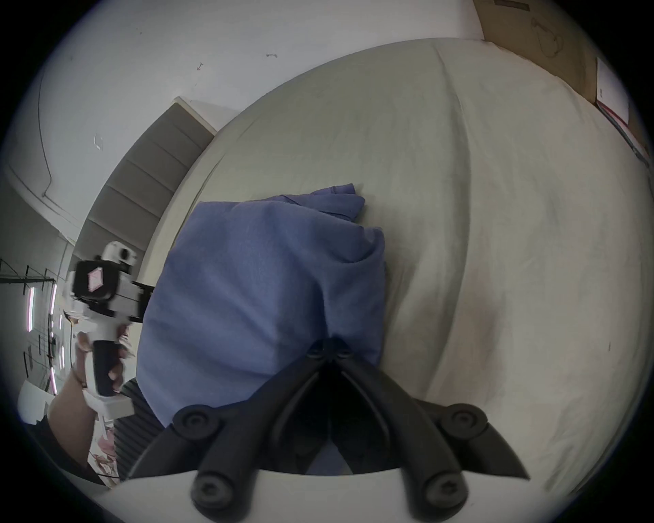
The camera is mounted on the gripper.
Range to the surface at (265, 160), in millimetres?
Approx. 239 mm
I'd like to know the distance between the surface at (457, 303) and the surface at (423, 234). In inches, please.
Approx. 1.7 in
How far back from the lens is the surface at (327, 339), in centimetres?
Approx. 10.2 cm
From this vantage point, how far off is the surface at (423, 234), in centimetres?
Approx. 10.2 cm
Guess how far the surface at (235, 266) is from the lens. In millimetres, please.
Approx. 119 mm
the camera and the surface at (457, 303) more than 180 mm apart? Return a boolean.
False
